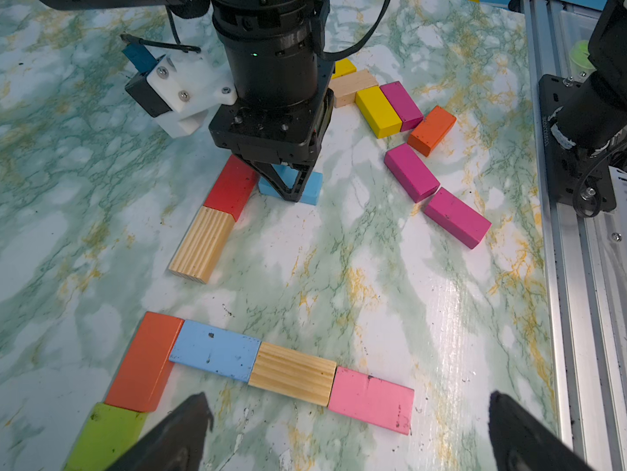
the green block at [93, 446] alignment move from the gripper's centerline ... 6 inches left, then 4 inches down
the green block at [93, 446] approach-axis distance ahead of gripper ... 2 inches
